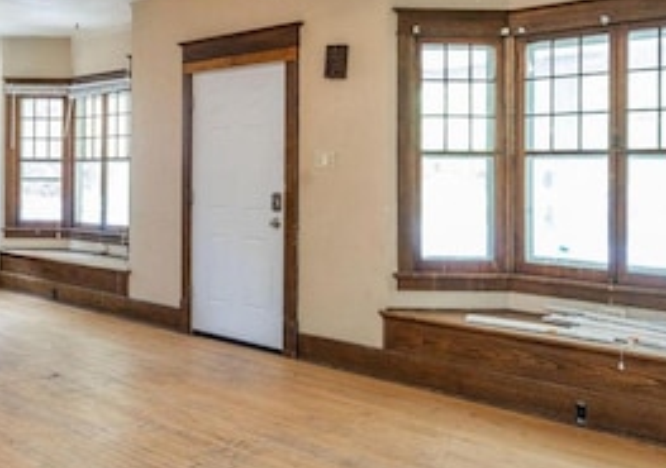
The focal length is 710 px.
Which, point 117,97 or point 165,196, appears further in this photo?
point 117,97

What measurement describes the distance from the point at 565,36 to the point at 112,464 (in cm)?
384

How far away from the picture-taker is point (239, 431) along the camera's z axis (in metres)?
3.80

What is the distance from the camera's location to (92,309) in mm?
6670

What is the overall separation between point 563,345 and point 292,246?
74.1 inches

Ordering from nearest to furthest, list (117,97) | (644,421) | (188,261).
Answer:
(644,421)
(188,261)
(117,97)

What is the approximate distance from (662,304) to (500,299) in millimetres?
890

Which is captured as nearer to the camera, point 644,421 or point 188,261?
point 644,421

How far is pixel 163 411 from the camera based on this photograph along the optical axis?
399cm

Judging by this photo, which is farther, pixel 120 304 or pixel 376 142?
pixel 120 304

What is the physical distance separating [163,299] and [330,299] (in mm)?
1702

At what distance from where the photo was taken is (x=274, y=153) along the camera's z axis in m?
5.48

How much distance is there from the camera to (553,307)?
5.08m

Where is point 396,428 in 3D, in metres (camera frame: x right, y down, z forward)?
(0.29, 1.05, 4.09)

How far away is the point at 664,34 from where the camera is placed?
479cm

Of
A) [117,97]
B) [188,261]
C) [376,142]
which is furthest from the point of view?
[117,97]

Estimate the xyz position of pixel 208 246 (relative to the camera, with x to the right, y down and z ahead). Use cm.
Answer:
(-106, 10, 586)

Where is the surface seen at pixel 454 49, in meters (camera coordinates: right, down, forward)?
(0.76, -1.27, 5.17)

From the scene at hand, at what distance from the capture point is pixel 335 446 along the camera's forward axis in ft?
12.2

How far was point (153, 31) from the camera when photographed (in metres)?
6.16

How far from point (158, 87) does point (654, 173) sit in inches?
147

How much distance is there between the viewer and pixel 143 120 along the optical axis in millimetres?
6248

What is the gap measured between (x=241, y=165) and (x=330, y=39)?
119 centimetres
